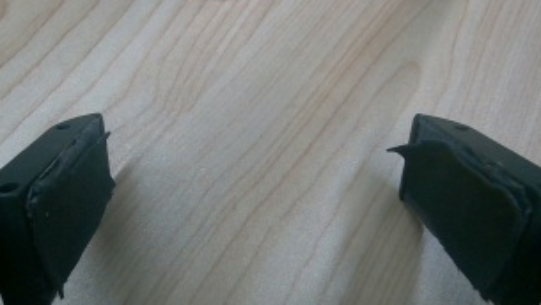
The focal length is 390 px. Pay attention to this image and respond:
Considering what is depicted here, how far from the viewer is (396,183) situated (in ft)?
0.36

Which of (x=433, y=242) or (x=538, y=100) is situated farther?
(x=538, y=100)

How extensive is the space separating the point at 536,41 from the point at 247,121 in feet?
0.33

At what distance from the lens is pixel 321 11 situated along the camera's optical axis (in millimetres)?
131

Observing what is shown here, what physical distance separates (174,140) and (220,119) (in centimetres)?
1.5

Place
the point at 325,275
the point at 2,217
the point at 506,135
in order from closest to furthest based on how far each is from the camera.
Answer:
the point at 2,217, the point at 325,275, the point at 506,135

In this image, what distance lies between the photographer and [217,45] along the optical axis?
0.395 feet

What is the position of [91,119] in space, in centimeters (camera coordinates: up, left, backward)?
(0.7, 4.1, -8.3)

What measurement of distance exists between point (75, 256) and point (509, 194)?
0.08 metres

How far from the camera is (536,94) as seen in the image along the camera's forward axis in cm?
12.7

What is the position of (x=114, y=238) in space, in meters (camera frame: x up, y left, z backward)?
(-0.022, 0.039, -0.093)

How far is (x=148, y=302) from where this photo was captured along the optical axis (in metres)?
0.09

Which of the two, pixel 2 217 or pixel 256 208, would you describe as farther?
pixel 256 208

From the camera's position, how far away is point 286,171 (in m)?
0.11

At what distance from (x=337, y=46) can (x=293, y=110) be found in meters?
0.03

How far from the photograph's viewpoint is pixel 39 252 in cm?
6.0

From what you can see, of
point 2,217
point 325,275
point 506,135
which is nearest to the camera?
point 2,217

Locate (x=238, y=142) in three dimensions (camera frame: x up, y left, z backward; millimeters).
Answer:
(3, 9, -108)

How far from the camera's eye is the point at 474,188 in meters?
0.07

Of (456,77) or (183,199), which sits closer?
(183,199)

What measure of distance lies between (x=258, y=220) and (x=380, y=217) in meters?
0.03

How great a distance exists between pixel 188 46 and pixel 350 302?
0.09 metres

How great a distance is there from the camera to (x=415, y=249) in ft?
0.34
